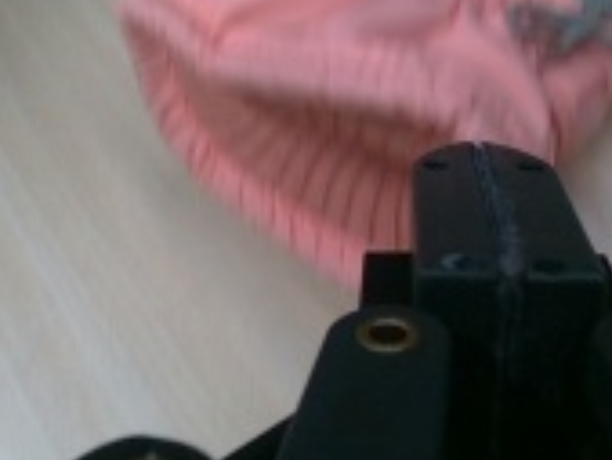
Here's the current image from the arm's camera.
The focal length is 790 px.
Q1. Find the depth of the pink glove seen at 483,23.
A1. Roughly 14.7cm

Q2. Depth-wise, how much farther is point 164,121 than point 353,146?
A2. Roughly 2.6cm

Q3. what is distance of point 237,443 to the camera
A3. Roughly 16.1cm

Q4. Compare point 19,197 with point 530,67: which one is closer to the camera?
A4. Point 530,67

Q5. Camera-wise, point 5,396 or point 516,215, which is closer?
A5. Point 516,215

